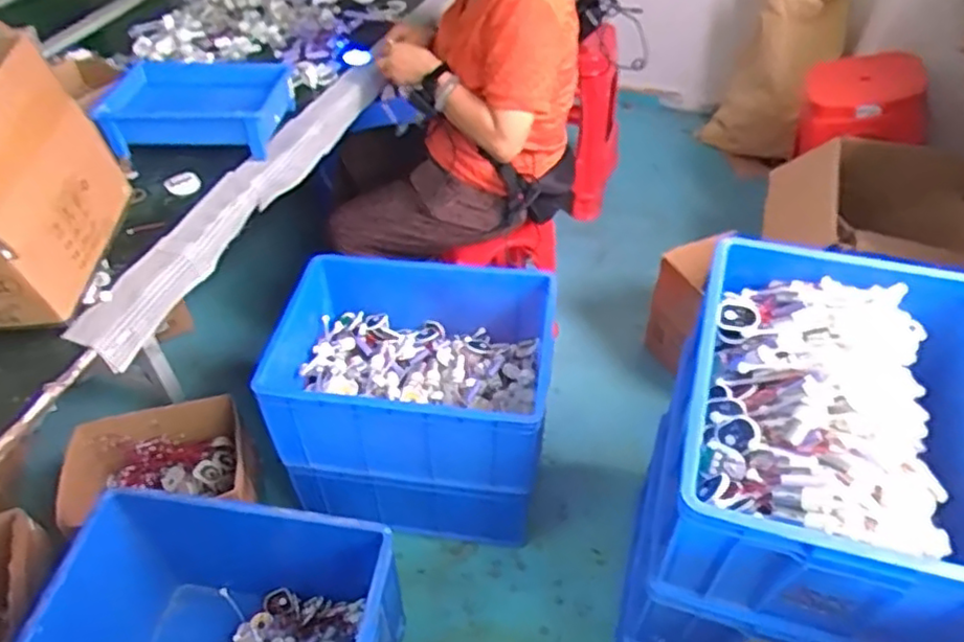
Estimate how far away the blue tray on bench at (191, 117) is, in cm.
126.0
